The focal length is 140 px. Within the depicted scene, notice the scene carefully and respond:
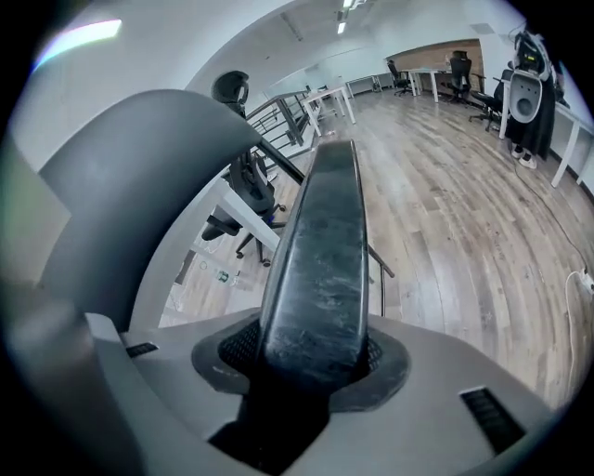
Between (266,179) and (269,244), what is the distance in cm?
60.7

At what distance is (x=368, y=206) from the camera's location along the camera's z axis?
3.196 feet

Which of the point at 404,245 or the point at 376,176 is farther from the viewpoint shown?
the point at 376,176

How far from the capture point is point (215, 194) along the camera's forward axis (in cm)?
35.5

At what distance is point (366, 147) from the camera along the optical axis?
1.47m

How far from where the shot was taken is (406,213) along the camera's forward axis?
0.80 meters

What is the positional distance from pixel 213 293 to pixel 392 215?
5.827 feet

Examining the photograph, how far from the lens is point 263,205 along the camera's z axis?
0.89 metres

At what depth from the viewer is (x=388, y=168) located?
3.590 ft

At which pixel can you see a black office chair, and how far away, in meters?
[244, 190], 0.741 meters

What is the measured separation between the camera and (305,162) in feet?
6.27

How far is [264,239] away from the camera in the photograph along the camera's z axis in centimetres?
54.8

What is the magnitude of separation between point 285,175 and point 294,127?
2.974ft

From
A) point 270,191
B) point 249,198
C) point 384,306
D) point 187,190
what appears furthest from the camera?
point 270,191

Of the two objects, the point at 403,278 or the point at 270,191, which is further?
the point at 270,191

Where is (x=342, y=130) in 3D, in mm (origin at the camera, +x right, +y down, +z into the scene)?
(773, -1962, 2130)

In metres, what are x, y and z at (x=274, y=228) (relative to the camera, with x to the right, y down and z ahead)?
(-0.235, -0.084, 1.221)

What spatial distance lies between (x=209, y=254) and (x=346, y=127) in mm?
2949
